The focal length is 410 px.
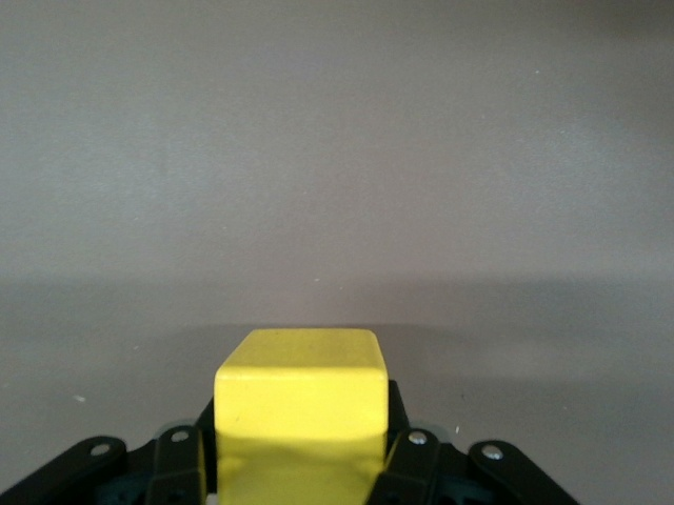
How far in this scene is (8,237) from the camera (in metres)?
0.210

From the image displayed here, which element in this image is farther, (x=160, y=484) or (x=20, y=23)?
(x=20, y=23)

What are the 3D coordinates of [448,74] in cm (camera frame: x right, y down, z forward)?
(5.2, -8.7, 19.5)

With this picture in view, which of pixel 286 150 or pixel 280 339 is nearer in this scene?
pixel 280 339

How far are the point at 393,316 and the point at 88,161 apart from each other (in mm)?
173

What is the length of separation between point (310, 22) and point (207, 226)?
11.2 centimetres

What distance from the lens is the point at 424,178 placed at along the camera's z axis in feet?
0.654

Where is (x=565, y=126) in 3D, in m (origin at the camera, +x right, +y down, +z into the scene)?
(0.109, -0.061, 0.195)

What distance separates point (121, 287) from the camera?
0.210 metres

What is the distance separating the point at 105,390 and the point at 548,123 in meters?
0.263

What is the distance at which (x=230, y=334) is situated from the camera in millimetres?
209

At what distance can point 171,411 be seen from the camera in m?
0.214

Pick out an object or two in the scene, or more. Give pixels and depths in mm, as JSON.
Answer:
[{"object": "block", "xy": [300, 400], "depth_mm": 114}]

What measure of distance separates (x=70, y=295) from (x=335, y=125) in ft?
0.535

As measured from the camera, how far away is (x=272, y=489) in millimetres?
116

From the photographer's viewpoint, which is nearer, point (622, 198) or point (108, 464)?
point (108, 464)

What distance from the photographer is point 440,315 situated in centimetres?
20.4

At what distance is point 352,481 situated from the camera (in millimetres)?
116
